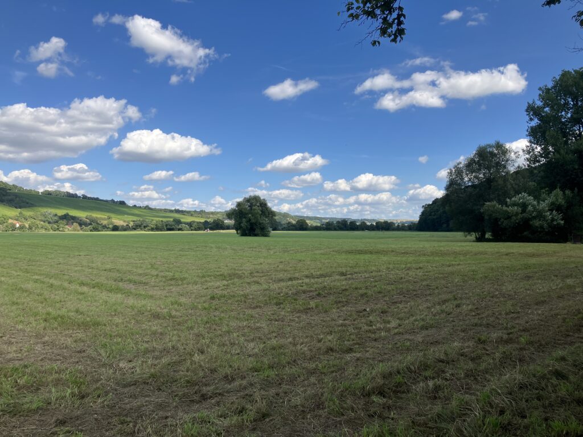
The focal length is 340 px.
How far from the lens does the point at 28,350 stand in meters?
7.28

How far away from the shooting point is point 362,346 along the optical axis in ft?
23.4

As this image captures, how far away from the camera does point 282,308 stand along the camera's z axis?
36.6 feet

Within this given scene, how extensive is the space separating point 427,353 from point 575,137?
4654cm

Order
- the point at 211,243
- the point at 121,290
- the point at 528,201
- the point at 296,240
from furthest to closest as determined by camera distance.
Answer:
the point at 296,240, the point at 211,243, the point at 528,201, the point at 121,290

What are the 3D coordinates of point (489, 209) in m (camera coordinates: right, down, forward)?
(26.66, -1.26, 46.28)

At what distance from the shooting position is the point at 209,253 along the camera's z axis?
3406 cm

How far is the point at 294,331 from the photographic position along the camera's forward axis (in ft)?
27.8

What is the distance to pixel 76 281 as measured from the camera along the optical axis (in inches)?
656

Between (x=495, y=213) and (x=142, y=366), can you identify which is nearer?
(x=142, y=366)

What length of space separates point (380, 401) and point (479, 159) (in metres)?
58.0

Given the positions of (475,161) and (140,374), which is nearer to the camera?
(140,374)

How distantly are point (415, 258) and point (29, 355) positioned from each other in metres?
23.3

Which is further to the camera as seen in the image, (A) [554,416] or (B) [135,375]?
(B) [135,375]

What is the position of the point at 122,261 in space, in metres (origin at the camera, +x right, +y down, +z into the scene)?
(-12.98, 3.29, 26.39)

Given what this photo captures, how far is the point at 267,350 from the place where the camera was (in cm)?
704

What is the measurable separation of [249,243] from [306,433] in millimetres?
52485

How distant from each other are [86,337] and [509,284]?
569 inches

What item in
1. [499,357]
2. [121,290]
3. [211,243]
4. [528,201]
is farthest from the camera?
[211,243]

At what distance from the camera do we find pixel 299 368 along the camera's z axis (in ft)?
19.6

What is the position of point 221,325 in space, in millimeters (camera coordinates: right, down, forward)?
(-1848, 2843, 9125)

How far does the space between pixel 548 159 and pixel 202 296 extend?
43.8m

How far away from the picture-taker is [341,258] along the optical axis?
26.7m
